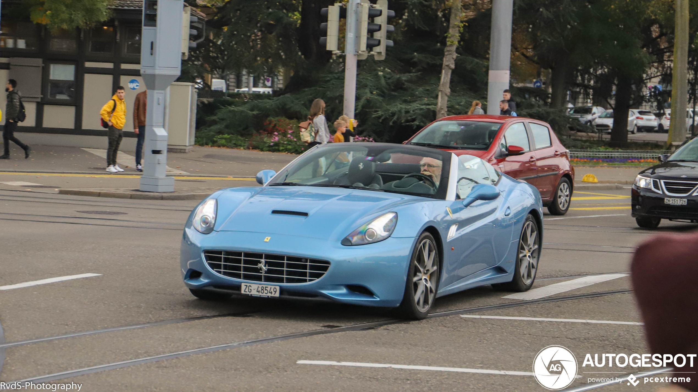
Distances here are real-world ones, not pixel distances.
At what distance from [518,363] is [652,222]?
1053 centimetres

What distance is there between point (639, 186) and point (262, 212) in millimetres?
9492

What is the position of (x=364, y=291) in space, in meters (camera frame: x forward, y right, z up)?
(6.38, 0.10, -0.66)

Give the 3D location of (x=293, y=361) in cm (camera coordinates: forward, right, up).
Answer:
(516, -31, -92)

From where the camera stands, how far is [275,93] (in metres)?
35.0

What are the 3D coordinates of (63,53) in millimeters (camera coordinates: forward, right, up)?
(26406, -8140, 4076)

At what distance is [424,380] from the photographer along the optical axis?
4.85 meters

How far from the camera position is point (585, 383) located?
4.97 metres

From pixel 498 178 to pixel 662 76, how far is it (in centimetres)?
3564

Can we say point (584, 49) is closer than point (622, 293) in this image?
No

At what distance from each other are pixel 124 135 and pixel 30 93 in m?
2.83

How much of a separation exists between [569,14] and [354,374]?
30.1 metres

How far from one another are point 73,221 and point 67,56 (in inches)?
616

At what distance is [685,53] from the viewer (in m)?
33.2

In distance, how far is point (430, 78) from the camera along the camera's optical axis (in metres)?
32.8

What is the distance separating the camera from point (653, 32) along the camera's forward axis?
39844 mm

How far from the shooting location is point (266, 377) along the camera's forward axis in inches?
187

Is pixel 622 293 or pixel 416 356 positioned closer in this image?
pixel 416 356

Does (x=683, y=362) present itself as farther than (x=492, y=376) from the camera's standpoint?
No

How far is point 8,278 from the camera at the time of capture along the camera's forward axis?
25.0 ft

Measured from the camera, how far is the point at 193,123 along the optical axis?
27703mm

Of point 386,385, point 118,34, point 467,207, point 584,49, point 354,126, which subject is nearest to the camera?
point 386,385

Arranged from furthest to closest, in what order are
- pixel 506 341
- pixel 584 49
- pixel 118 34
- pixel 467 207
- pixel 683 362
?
pixel 584 49 → pixel 118 34 → pixel 467 207 → pixel 506 341 → pixel 683 362
